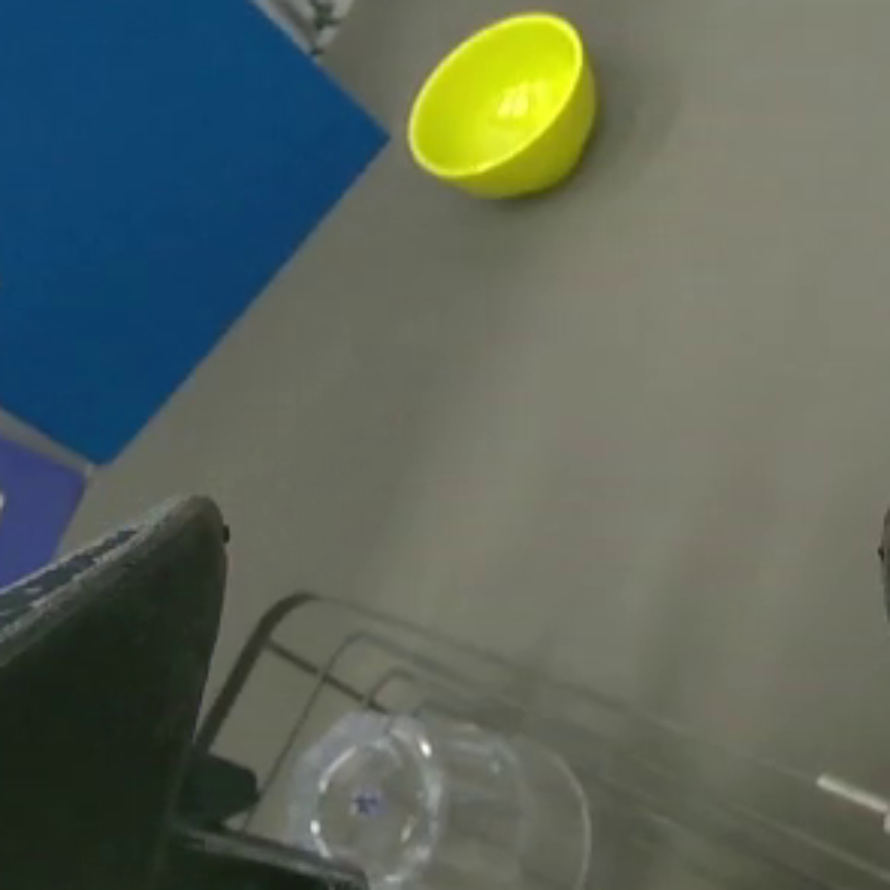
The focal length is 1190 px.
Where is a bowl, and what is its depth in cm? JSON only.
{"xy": [505, 113], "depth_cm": 69.2}
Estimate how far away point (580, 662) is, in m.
0.52
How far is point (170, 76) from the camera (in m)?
0.69
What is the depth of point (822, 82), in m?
0.62
